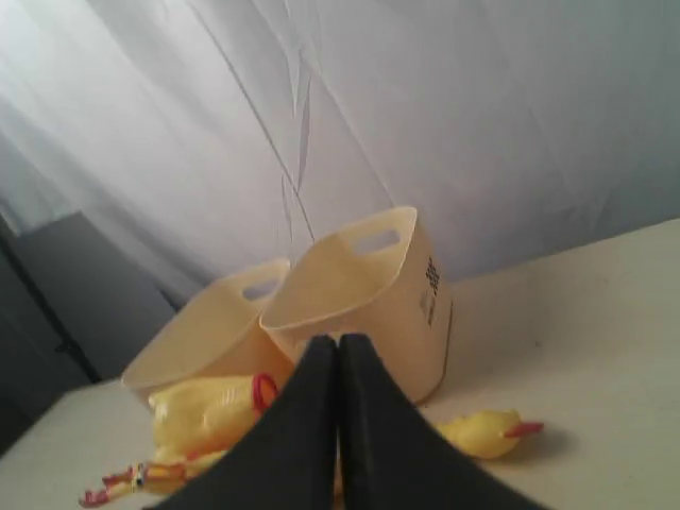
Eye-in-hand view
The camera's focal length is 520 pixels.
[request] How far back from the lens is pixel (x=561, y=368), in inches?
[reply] 19.9
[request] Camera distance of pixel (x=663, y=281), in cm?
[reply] 54.3
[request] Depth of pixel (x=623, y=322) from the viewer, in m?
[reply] 0.519
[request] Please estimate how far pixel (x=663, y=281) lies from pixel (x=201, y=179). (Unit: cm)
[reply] 69.5
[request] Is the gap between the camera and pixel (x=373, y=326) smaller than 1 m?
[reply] yes
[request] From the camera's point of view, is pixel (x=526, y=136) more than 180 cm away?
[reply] no
